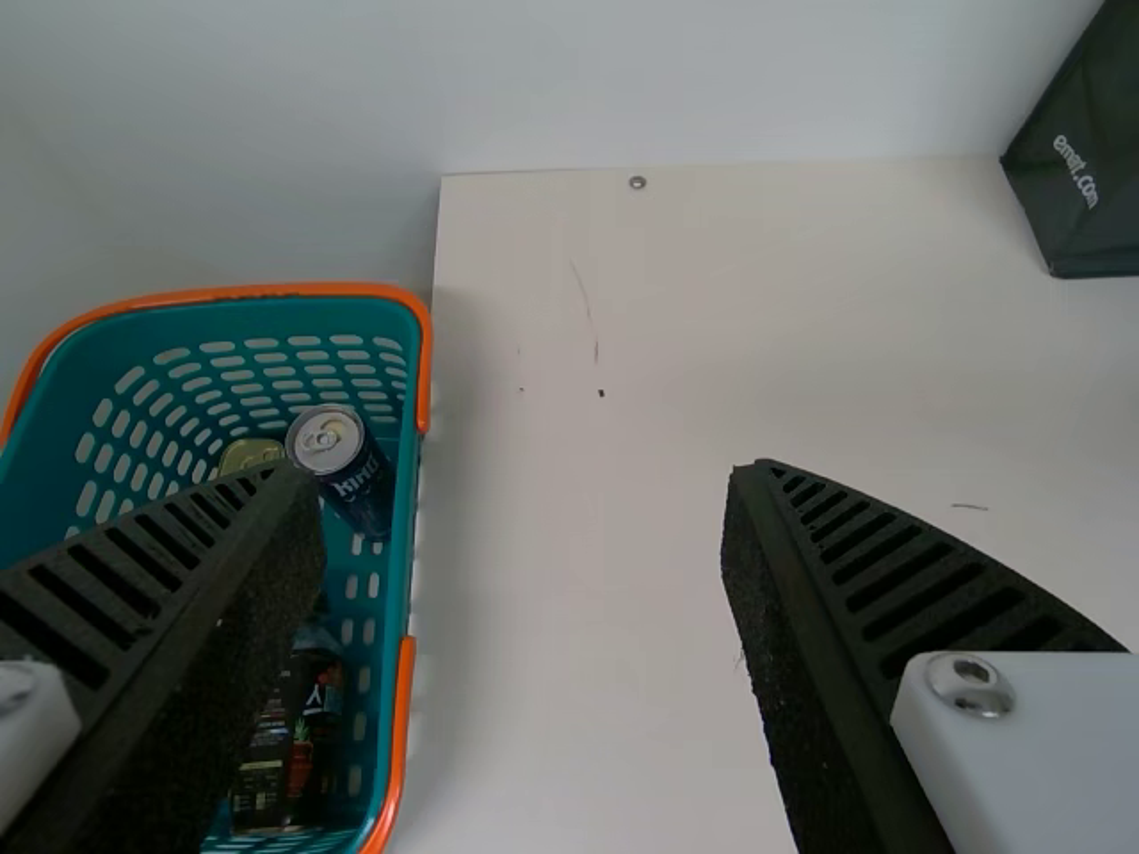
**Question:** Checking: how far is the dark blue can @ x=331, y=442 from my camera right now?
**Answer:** The dark blue can @ x=331, y=442 sits about 18.9 in away.

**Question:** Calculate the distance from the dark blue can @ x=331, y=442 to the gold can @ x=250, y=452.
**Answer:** I'd say 6.5 in.

